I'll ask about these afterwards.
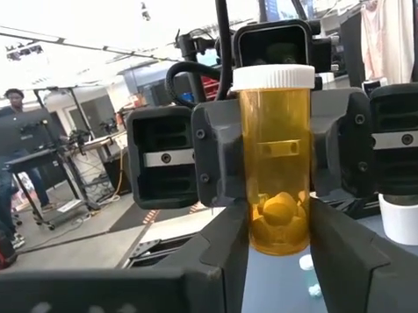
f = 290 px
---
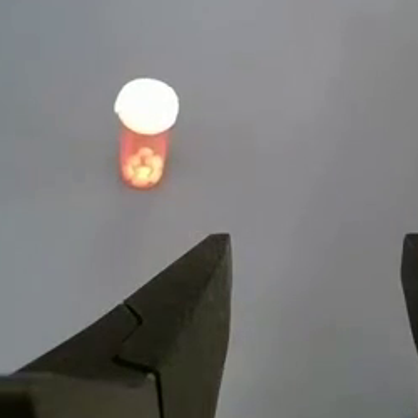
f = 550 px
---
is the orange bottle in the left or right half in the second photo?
left
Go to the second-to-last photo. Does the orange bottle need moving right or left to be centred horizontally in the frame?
left
